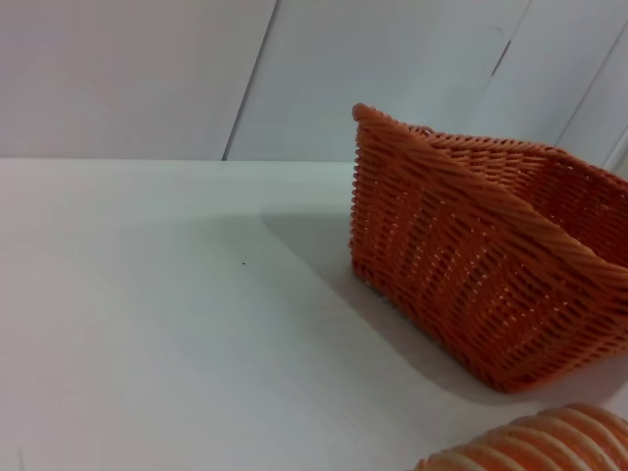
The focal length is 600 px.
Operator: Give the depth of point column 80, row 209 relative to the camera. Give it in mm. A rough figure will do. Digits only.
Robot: 326
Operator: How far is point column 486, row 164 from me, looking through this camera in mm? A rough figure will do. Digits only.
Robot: 481
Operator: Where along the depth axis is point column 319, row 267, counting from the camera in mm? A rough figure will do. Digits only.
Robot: 372
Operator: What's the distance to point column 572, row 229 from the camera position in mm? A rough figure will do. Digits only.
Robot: 522
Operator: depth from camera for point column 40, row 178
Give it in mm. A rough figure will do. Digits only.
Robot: 339
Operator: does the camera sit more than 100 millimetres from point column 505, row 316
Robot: yes
